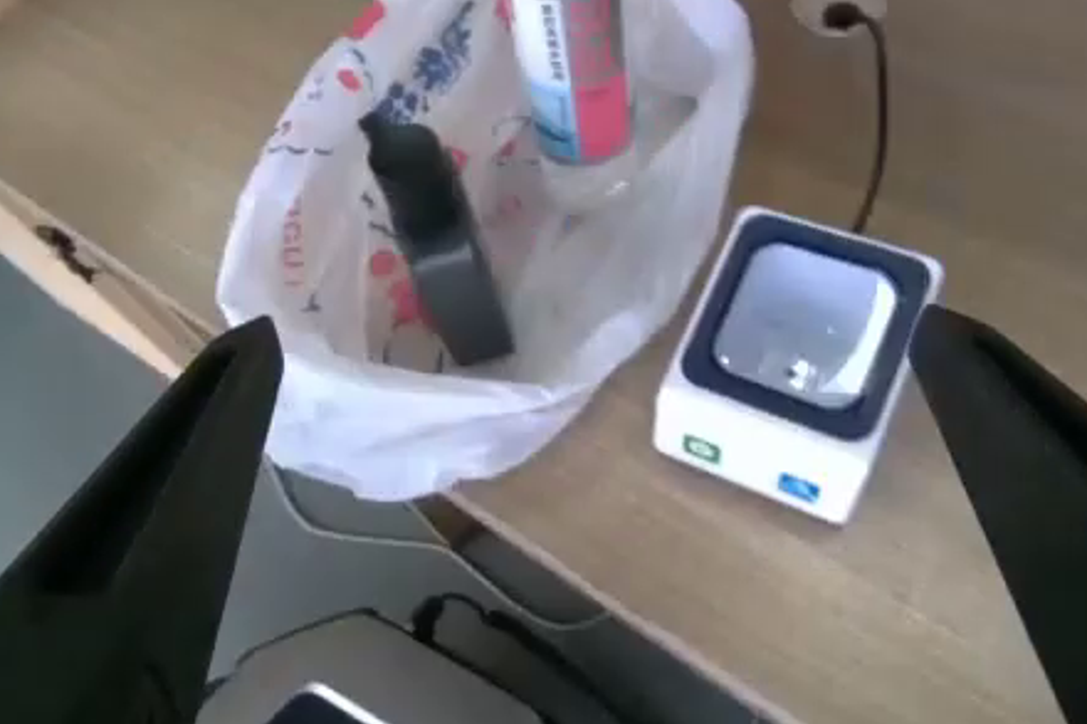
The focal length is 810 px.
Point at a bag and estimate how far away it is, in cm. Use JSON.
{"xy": [396, 423], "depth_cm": 36.0}
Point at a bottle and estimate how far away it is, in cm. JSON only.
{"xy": [557, 63], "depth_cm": 37.9}
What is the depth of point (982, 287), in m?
0.42
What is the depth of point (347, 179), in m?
0.43
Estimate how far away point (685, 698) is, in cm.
101.4
